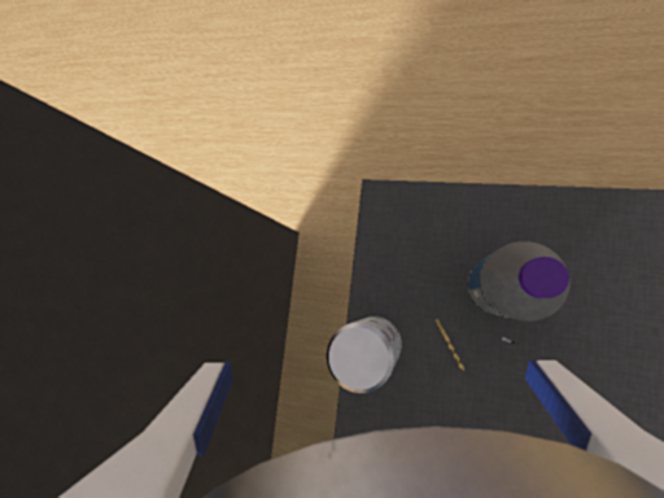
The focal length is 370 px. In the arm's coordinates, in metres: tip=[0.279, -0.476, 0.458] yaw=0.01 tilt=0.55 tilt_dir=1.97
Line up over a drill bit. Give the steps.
Drill bit: pixel (448, 341)
Where the gripper would land: (416, 313)
Gap right in the picture ~ 0.037 m
Gap up in the picture ~ -0.033 m
Picture right, in the arm's axes = (cos(yaw), sin(yaw)) = (cos(0.01), sin(0.01)) = (1.000, 0.010)
Picture up, in the arm's axes = (-sin(yaw), cos(yaw)) = (-0.010, 1.000)
Move = gap right * picture right + gap up * picture up = 0.037 * (1.000, 0.010) + (-0.033) * (-0.010, 1.000) = (0.037, -0.033) m
New position = tip + move = (0.279, -0.476) + (0.037, -0.033) = (0.316, -0.509) m
Distance to move = sqrt(0.037**2 + (-0.033)**2) = 0.050 m
Lined up already (within 0.02 m)? 0.050 >= 0.02, so no
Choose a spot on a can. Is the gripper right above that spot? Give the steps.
Can: pixel (363, 354)
Where the gripper would land: (416, 313)
Gap right in the picture ~ -0.046 m
Gap up in the picture ~ -0.035 m
Picture right, in the arm's axes = (cos(yaw), sin(yaw)) = (cos(0.01), sin(0.01)) = (1.000, 0.010)
Picture up, in the arm's axes = (-sin(yaw), cos(yaw)) = (-0.010, 1.000)
Move = gap right * picture right + gap up * picture up = -0.046 * (1.000, 0.010) + (-0.035) * (-0.010, 1.000) = (-0.046, -0.035) m
New position = tip + move = (0.279, -0.476) + (-0.046, -0.035) = (0.233, -0.511) m
Distance to move = sqrt((-0.046)**2 + (-0.035)**2) = 0.058 m
Lined up (within 0.02 m)? 0.058 >= 0.02, so no
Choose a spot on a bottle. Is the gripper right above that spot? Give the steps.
Bottle: pixel (509, 287)
Where the gripper would land: (416, 313)
Gap right in the picture ~ 0.078 m
Gap up in the picture ~ 0.027 m
Picture right, in the arm's axes = (cos(yaw), sin(yaw)) = (cos(0.01), sin(0.01)) = (1.000, 0.010)
Picture up, in the arm's axes = (-sin(yaw), cos(yaw)) = (-0.010, 1.000)
Move = gap right * picture right + gap up * picture up = 0.078 * (1.000, 0.010) + 0.027 * (-0.010, 1.000) = (0.078, 0.028) m
New position = tip + move = (0.279, -0.476) + (0.078, 0.028) = (0.357, -0.448) m
Distance to move = sqrt(0.078**2 + 0.028**2) = 0.083 m
Lined up (within 0.02 m)? 0.083 >= 0.02, so no
